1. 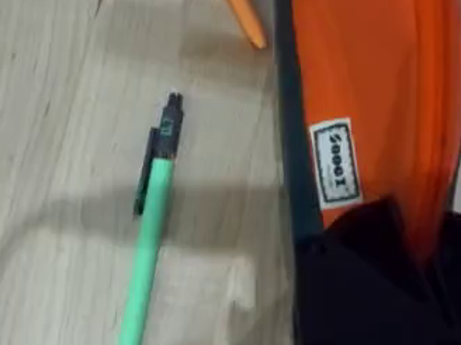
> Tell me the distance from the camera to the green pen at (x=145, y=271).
In camera coordinates, the green pen at (x=145, y=271) has a depth of 24.4 cm.
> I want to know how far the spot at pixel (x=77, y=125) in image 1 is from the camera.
The depth at the spot at pixel (x=77, y=125) in image 1 is 26.3 cm.
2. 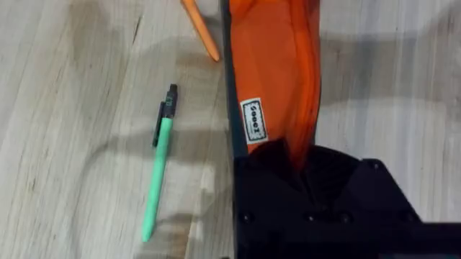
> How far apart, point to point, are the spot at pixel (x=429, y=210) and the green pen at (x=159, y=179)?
The actual distance between the spot at pixel (x=429, y=210) and the green pen at (x=159, y=179) is close to 27.3 cm.
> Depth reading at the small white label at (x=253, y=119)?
From the viewpoint of this photo, the small white label at (x=253, y=119) is 21.3 cm away.
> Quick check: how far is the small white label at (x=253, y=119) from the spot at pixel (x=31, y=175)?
The small white label at (x=253, y=119) and the spot at pixel (x=31, y=175) are 20.6 cm apart.
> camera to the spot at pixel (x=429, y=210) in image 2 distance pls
The depth of the spot at pixel (x=429, y=210) in image 2 is 26.9 cm.
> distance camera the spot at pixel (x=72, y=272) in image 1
Along the camera's viewing axis, the spot at pixel (x=72, y=272) in image 1 is 25.1 cm out.
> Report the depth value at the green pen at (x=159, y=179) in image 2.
The green pen at (x=159, y=179) in image 2 lies at roughly 24.1 cm from the camera.
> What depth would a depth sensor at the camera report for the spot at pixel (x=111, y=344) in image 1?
The camera sees the spot at pixel (x=111, y=344) in image 1 at a depth of 24.5 cm.
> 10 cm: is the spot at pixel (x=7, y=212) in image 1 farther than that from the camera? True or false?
true
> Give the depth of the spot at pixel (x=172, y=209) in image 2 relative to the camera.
The photo places the spot at pixel (x=172, y=209) in image 2 at a depth of 24.5 cm.
